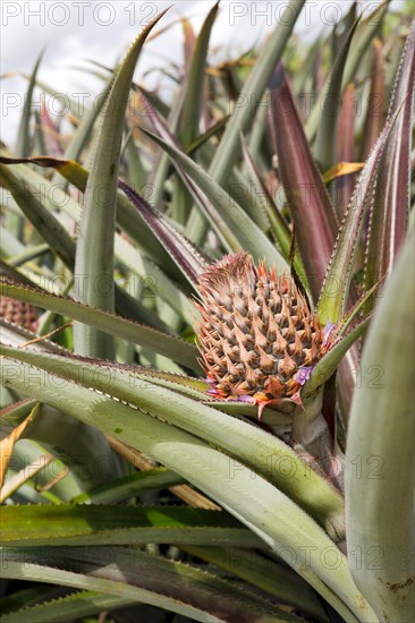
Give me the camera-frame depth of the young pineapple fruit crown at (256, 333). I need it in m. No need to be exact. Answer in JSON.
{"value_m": 0.69}

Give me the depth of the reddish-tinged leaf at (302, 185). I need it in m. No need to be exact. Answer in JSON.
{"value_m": 0.92}

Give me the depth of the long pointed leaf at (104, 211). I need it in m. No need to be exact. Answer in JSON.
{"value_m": 0.79}

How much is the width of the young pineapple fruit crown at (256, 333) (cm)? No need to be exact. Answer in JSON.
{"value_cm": 8}

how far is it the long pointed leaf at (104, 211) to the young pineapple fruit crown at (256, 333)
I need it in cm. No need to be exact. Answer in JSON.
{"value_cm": 18}

